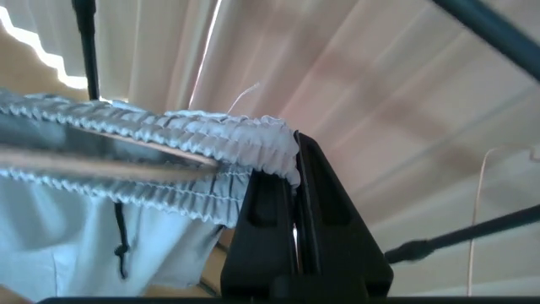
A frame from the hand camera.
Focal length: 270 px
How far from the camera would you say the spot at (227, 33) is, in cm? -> The camera is 67.5cm from the spot at (227, 33).
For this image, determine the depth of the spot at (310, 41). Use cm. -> Somewhere near 62.2cm.
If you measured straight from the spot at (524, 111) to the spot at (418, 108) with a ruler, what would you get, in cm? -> Roughly 20.7cm.
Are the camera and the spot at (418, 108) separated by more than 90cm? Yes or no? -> No.
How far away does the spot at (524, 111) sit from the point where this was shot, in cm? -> 59.0cm from the camera.
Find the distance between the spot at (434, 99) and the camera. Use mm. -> 627mm, roughly.
